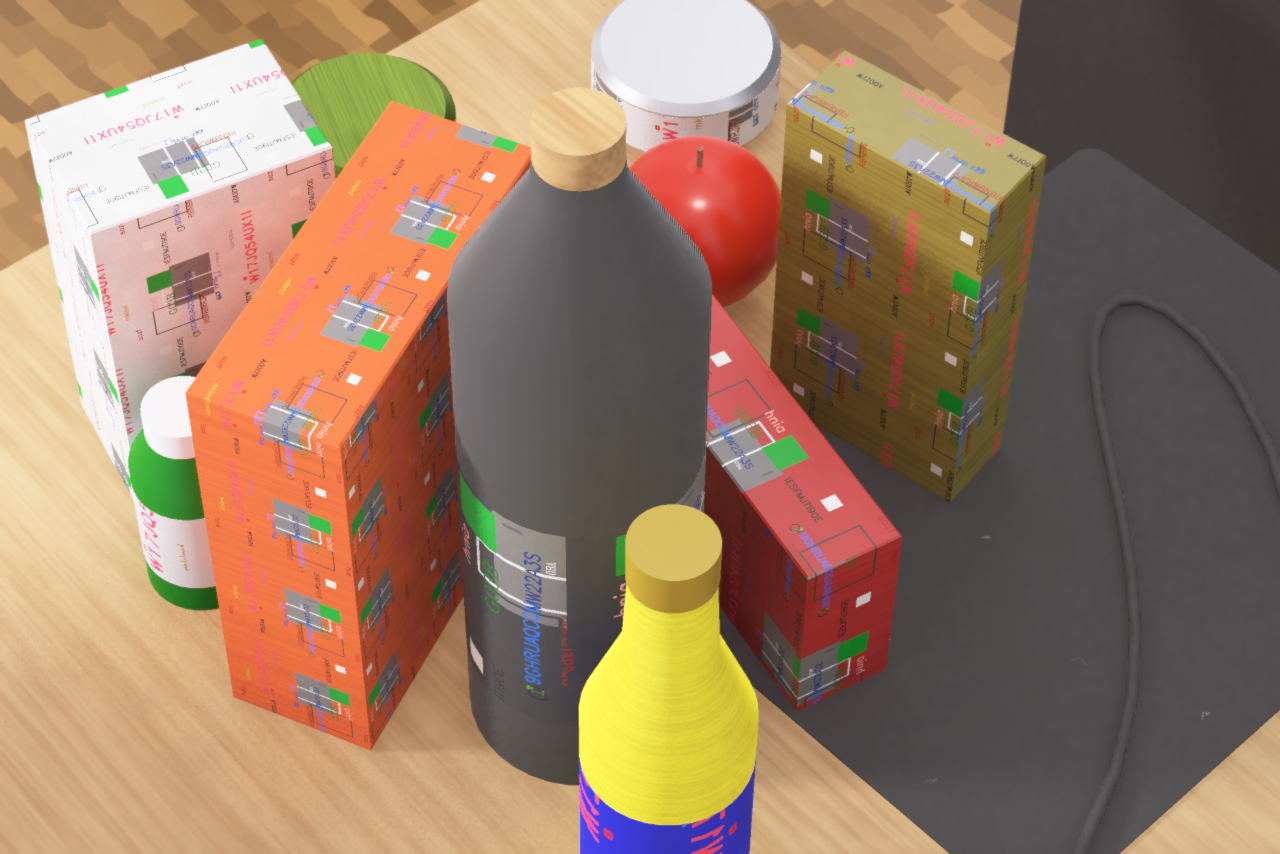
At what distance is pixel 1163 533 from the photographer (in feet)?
4.161

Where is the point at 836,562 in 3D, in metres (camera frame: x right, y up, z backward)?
(0.072, -0.050, -1.149)

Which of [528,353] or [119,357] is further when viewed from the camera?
[119,357]

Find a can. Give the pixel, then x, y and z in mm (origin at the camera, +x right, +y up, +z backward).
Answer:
(688, 69), at (21, 158, -1388)

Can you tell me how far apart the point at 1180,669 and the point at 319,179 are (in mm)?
384

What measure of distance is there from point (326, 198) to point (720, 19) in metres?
0.332

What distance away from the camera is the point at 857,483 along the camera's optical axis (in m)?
1.173

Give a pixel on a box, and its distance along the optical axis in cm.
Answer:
(171,219), 115.6 cm

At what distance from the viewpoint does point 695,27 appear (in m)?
1.405

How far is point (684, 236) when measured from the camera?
1.035m

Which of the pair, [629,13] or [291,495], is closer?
[291,495]

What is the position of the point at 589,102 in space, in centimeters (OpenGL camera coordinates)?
(-1.6, 10.2, -98.3)

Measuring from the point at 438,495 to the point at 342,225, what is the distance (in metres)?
0.115

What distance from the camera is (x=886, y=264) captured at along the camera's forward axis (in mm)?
1203

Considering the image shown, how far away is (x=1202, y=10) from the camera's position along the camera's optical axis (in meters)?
1.710

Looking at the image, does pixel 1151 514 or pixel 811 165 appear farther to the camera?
pixel 1151 514

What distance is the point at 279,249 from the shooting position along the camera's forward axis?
1196 mm

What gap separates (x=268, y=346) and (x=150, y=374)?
0.140 metres

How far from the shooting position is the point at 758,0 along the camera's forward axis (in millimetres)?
2672
